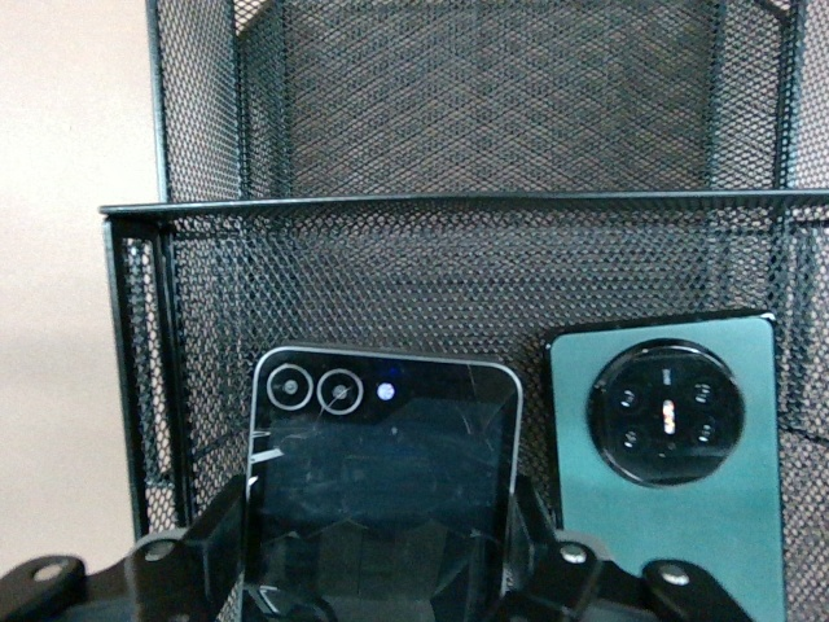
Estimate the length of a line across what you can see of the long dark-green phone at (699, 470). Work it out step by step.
Actual size ≈ 6.9 cm
Opposite edges: (558, 476), (777, 467)
Size in pixels = sqrt((777 - 558)^2 + (476 - 467)^2) = 219 px
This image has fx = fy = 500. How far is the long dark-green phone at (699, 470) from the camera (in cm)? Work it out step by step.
Distance from the camera = focal length * actual size / size in pixels = 500 * 6.9 / 219 = 15.8 cm
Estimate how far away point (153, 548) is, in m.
0.110
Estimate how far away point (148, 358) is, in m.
0.155
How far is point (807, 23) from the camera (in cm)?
20.3
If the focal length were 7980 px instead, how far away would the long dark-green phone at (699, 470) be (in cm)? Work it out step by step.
Distance from the camera = focal length * actual size / size in pixels = 7980 * 6.9 / 219 = 251.4 cm
